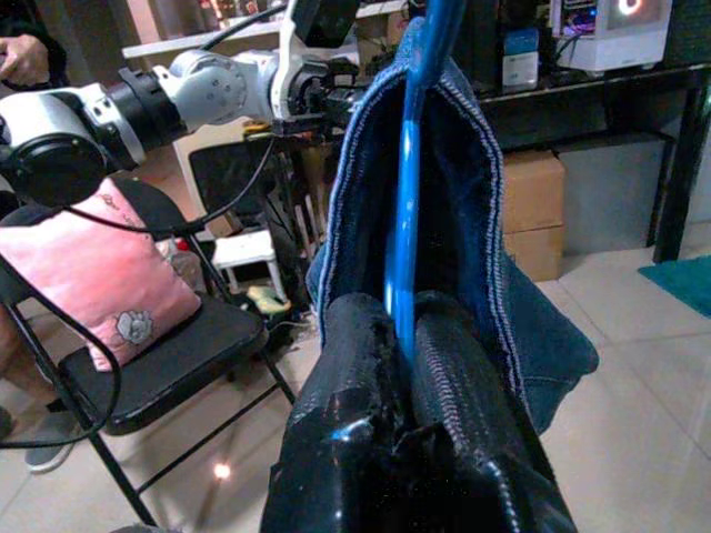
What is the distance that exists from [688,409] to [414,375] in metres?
1.245

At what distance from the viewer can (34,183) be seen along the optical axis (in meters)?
0.302

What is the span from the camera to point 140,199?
1044mm

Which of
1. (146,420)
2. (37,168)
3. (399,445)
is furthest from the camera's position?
(146,420)

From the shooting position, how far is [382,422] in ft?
0.197

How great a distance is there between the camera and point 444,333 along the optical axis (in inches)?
2.85

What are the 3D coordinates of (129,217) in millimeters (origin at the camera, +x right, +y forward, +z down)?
(-489, 970, -92)

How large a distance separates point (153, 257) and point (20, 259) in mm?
239

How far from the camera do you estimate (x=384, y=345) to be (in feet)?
0.234

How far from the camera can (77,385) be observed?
93.2 centimetres

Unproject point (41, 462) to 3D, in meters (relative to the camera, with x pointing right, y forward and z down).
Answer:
(-0.829, 1.186, 0.538)

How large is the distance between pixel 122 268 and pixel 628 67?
4.702 ft

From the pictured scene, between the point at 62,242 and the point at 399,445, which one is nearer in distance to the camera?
the point at 399,445

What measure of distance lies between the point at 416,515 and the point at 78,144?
1.101 ft

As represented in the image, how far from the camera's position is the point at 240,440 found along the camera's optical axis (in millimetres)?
1189

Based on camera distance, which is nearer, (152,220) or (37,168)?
(37,168)

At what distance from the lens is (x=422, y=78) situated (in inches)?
3.73
